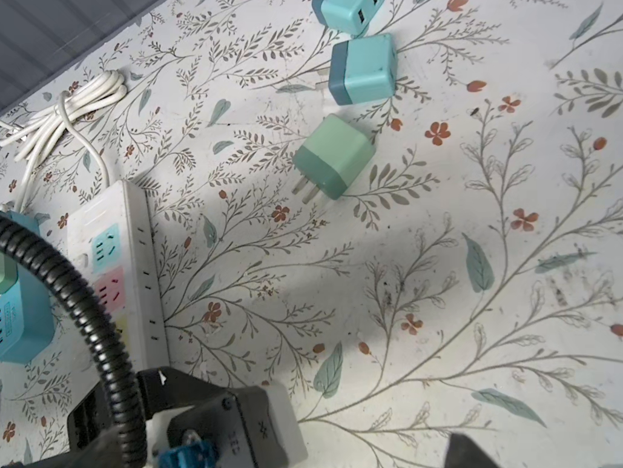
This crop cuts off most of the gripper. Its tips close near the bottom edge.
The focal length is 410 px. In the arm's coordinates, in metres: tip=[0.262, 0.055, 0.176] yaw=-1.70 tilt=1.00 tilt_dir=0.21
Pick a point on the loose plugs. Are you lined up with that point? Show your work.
Loose plugs: pixel (332, 156)
Where the gripper would land if it went straight down: (415, 440)
Gap right in the picture: about -0.027 m
Gap up in the picture: about 0.168 m
Picture right, in the arm's axes = (cos(yaw), sin(yaw)) = (cos(-1.70), sin(-1.70)) = (-0.129, -0.992)
Picture up, in the arm's axes = (-sin(yaw), cos(yaw)) = (0.992, -0.129)
Move = gap right * picture right + gap up * picture up = -0.027 * (-0.129, -0.992) + 0.168 * (0.992, -0.129) = (0.170, 0.005) m
Goal = tip + move = (0.262, 0.055) + (0.170, 0.005) = (0.432, 0.060) m
Length of the move = sqrt(0.170^2 + 0.005^2) = 0.170 m
Lined up (within 0.02 m)? 0.170 >= 0.02, so no
